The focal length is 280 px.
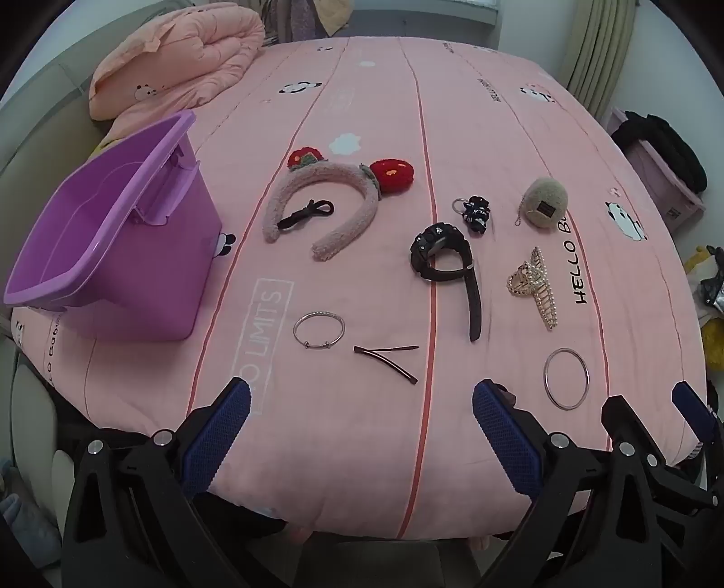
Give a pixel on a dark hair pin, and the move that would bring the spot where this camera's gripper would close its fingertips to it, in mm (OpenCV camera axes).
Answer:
[387, 359], offset (25, 21, 140)

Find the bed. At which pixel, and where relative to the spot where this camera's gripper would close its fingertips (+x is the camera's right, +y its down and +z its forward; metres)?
[343,253], offset (-0.023, -0.095, 0.200)

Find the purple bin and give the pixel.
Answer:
[113, 239]

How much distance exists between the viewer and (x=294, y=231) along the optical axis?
34.9 cm

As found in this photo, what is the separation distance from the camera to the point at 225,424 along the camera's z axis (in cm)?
8.6

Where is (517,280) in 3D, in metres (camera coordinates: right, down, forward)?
(0.187, -0.027, 0.298)

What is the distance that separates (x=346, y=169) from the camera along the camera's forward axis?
36.5cm

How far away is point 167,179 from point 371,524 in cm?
39.4

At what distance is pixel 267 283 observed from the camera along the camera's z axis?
0.32 m

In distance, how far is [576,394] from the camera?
0.784ft

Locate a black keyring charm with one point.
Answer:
(475, 212)

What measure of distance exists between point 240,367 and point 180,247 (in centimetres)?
15.0

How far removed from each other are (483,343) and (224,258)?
0.34 m

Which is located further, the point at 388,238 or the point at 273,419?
the point at 388,238

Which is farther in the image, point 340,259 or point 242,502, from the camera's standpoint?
point 340,259

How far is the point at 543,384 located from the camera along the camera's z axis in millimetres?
249

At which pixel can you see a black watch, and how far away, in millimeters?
[446,267], 316 millimeters

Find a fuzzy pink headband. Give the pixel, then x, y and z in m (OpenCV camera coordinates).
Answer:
(364, 216), at (0.002, -0.105, 0.327)

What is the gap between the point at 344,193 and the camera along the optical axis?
37.9 cm

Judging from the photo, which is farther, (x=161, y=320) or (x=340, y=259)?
(x=340, y=259)

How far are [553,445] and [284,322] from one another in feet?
0.90

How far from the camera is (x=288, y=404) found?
0.835 ft

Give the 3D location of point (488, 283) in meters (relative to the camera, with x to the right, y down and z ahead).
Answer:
(0.149, -0.023, 0.305)
